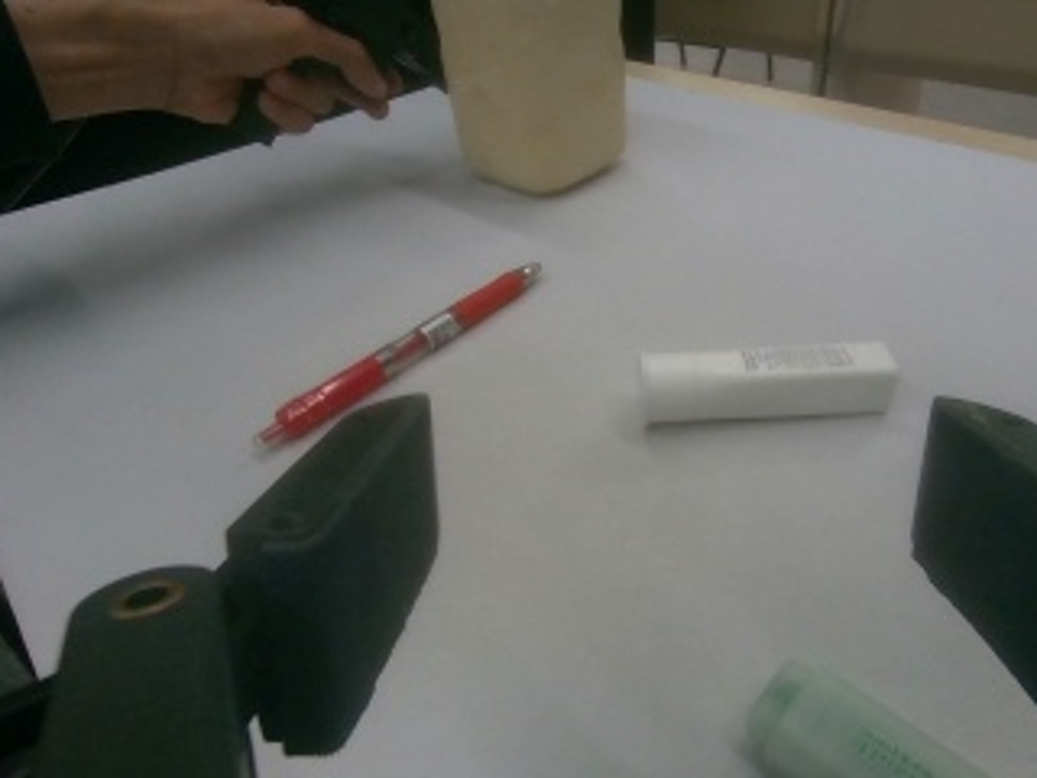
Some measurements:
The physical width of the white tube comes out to 2.4 cm.
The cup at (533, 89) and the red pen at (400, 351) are 17.4 cm apart.
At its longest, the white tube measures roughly 8.8 cm.
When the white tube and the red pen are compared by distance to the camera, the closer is the white tube.
